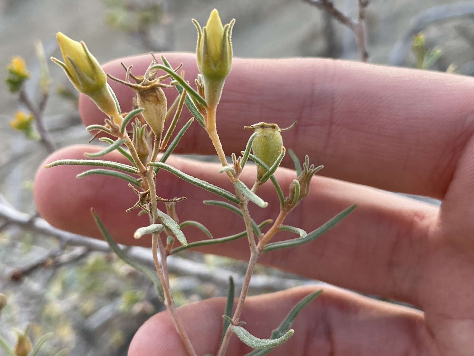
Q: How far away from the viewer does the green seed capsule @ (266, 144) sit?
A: 8.7 centimeters
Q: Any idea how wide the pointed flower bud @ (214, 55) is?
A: 0.5 centimeters
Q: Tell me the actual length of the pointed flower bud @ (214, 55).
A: 1.4 centimeters
